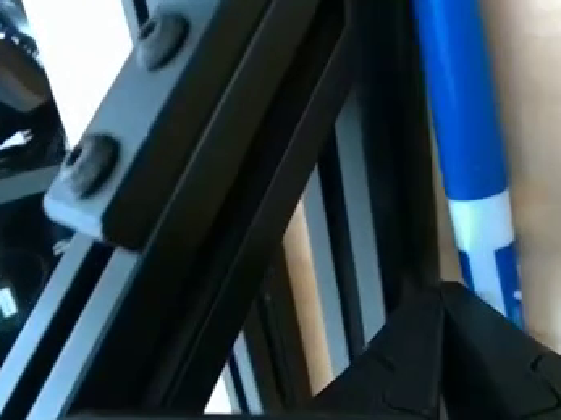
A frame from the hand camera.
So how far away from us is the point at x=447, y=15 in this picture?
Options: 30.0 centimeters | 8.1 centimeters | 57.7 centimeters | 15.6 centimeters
8.1 centimeters
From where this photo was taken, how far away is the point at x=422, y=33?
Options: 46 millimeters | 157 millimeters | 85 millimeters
85 millimeters
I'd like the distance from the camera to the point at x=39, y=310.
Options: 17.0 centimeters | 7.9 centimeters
7.9 centimeters
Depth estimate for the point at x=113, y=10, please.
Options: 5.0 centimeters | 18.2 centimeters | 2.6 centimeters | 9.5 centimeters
18.2 centimeters
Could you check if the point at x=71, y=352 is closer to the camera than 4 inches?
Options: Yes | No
Yes
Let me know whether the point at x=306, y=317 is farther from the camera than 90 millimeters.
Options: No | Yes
Yes
